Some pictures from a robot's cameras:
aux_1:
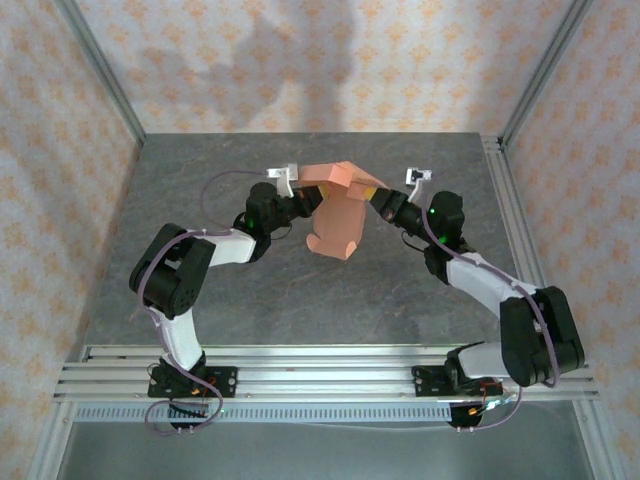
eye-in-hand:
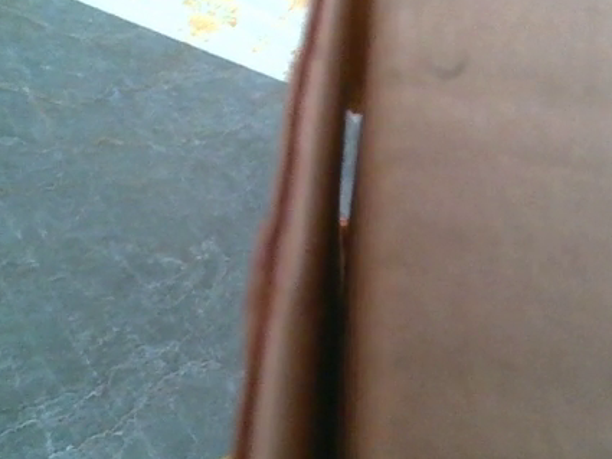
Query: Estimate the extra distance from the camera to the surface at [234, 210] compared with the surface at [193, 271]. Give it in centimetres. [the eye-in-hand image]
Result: 6.6 cm.
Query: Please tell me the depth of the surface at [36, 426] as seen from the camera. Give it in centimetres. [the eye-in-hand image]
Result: 22.2 cm.
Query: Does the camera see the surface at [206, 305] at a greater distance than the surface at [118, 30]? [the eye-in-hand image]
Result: No.
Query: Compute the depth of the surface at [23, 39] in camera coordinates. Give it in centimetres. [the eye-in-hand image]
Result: 34.9 cm.
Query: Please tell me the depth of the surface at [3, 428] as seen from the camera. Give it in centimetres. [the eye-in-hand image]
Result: 21.3 cm.
